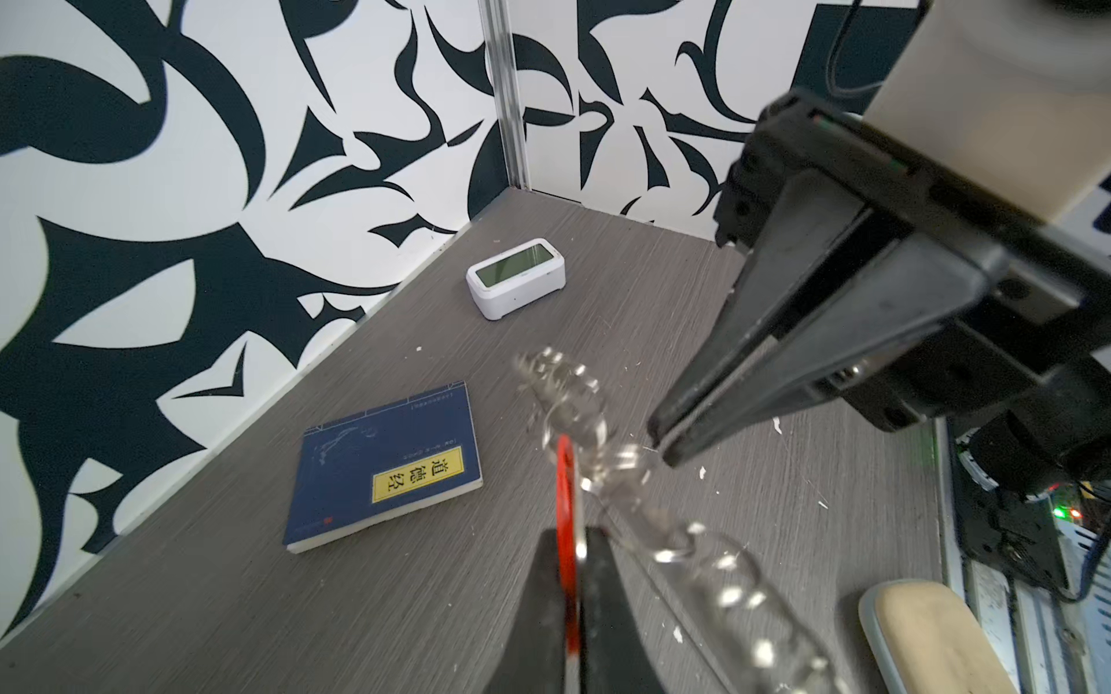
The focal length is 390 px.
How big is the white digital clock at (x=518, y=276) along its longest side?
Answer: 13.9 cm
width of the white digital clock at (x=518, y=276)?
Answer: 8.1 cm
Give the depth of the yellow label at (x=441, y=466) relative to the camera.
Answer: 40.8 cm
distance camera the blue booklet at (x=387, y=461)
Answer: 41.6 cm
